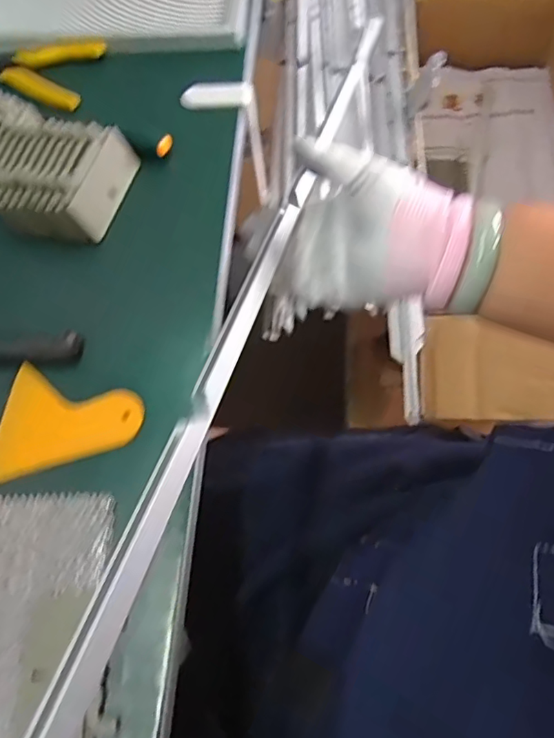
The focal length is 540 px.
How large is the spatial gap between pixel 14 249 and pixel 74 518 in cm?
24.6

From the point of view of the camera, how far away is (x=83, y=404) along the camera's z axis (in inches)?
15.16

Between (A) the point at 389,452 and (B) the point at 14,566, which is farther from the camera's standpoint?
(A) the point at 389,452

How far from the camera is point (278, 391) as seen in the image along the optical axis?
123.2 cm

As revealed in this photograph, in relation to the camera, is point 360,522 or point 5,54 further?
point 5,54

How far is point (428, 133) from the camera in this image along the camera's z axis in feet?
2.916

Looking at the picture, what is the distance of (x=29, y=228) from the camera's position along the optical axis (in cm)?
44.0

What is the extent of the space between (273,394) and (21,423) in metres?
0.866

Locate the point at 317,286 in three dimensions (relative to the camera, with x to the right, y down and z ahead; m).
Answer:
(0.029, -0.060, 0.392)

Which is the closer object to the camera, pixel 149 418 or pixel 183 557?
pixel 183 557

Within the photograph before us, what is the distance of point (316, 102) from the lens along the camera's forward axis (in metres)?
0.680

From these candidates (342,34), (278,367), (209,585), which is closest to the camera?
(209,585)

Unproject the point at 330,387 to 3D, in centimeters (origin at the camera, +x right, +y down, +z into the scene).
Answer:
(12.1, 4.3, 123.7)

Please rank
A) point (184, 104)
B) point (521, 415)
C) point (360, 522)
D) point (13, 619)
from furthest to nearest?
point (521, 415) → point (184, 104) → point (360, 522) → point (13, 619)

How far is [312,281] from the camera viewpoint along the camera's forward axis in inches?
15.47

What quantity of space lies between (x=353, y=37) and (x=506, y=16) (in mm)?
309

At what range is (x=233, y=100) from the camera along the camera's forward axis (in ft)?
1.657

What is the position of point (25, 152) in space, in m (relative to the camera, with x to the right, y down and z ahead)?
(-0.198, -0.171, 0.425)

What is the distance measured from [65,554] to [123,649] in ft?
0.224

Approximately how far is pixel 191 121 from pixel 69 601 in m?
0.405

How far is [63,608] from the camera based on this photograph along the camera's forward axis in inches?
12.93

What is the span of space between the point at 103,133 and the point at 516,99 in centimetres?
75.6

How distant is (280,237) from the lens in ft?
1.219
